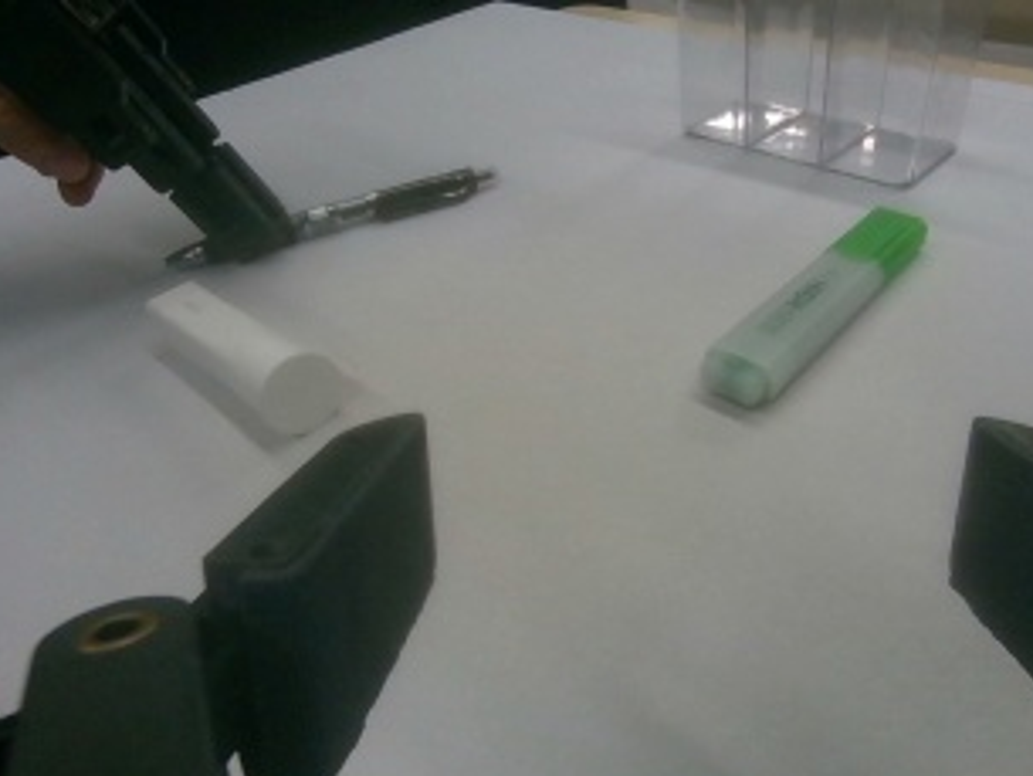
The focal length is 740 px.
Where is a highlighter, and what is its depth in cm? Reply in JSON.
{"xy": [767, 347], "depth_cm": 22.4}
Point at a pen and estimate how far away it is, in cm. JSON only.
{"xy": [445, 191], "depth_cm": 34.8}
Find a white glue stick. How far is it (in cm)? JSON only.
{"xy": [286, 381], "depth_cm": 21.9}
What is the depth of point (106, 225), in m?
0.36
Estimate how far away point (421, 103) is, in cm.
45.7
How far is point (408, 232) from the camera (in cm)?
32.8
